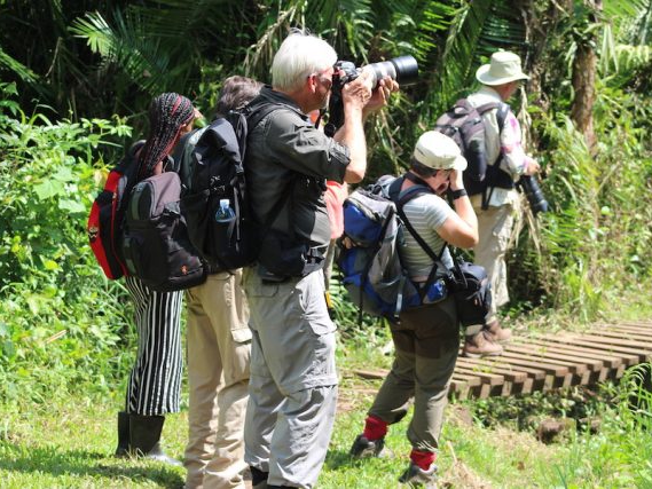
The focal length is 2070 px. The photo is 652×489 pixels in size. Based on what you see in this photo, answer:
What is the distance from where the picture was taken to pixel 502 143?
45.7 ft

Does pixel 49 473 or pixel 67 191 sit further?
pixel 67 191

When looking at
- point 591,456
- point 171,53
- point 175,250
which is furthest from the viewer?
point 171,53

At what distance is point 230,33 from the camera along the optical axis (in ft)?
55.4

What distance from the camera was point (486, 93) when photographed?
1434 cm

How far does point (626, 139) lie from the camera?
63.5 feet

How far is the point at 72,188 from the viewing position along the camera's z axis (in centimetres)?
1303

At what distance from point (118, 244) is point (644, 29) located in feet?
40.8

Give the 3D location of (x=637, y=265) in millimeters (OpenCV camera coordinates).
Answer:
(3006, 199, 19952)

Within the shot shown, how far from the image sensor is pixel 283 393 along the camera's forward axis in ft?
25.1

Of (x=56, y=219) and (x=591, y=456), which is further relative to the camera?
(x=56, y=219)

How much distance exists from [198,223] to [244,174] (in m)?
0.25

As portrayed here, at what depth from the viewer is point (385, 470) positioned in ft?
35.1

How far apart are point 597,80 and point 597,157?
0.76 m

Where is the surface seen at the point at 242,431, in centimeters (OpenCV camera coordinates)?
(-36, 79, 878)

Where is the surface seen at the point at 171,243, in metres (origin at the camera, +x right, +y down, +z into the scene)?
(-0.64, 0.00, 8.62)

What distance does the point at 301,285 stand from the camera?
7.59 meters

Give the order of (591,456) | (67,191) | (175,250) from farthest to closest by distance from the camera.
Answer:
(67,191), (591,456), (175,250)

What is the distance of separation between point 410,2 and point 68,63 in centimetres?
284

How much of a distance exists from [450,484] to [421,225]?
1582mm

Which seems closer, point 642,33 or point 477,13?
point 477,13

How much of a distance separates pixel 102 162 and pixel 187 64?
6.28 feet

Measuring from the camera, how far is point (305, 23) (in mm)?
16109
